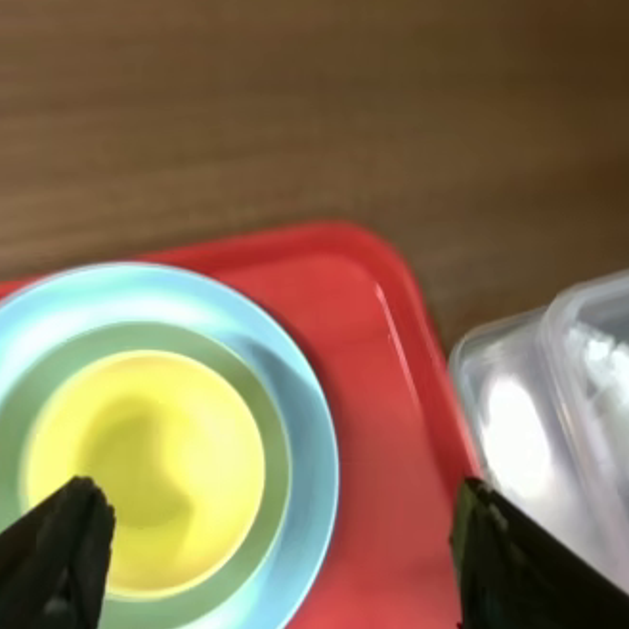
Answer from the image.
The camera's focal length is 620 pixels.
- Along the line the hand is pointing, how far ahead of the fingertips does the yellow cup located at (142,429) lie in cm?
- 15.5 cm.
- if the hand moves 15 cm straight ahead, does it still fall short of the red tray located at (322,272)
(yes/no)
- Yes.
- The pale blue bowl located at (96,297) — how far ahead of the fingertips along the approach axis in cm?
- 18.3 cm.
- Looking down from my wrist, is the yellow cup located at (142,429) off to my left? (yes/no)
- Yes.
- Lateral shift needed to align the end effector with the pale blue bowl located at (96,297) in cm?
- Left by 8.4 cm.
